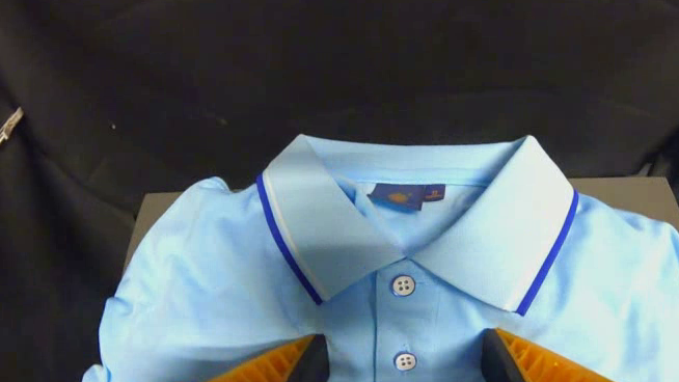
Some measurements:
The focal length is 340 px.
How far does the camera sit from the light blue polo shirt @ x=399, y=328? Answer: The camera is separated from the light blue polo shirt @ x=399, y=328 by 14.0 centimetres.
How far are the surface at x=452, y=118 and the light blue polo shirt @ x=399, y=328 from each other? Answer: The 3D distance between the surface at x=452, y=118 and the light blue polo shirt @ x=399, y=328 comes to 63.3 centimetres.
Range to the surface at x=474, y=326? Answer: From where the picture was taken, the surface at x=474, y=326 is about 13.5 centimetres away.
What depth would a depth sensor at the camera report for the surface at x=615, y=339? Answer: The photo places the surface at x=615, y=339 at a depth of 11.1 centimetres.
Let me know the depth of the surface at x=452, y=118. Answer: The camera is separated from the surface at x=452, y=118 by 68.2 centimetres.
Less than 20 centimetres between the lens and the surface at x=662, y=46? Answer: No.
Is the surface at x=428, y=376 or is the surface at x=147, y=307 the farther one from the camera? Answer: Of the pair the surface at x=428, y=376 and the surface at x=147, y=307, the one farther out is the surface at x=147, y=307.
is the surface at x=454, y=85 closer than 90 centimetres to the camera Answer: Yes.
